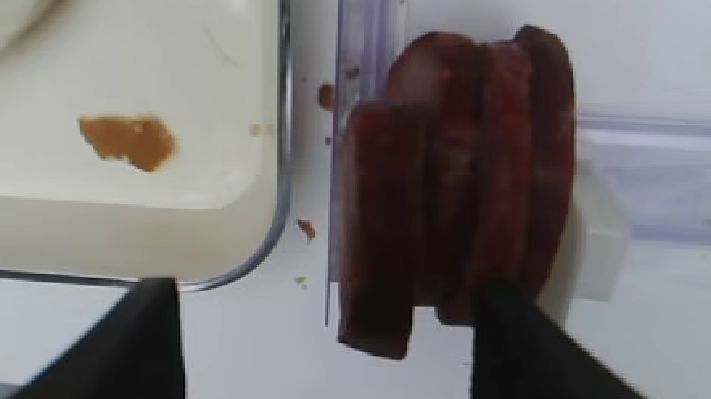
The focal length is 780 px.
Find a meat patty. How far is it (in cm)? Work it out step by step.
Pixel: (383, 145)
Edges: (379, 354), (384, 103)
Apparent size = √((384 − 379)² + (354 − 103)²) = 251 px
Real size ≈ 4.5 cm
Depth = focal length × real size / apparent size = 780 × 4.5 / 251 = 14.0 cm
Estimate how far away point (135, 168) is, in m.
0.216
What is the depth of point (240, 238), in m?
0.209
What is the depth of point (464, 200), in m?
0.144
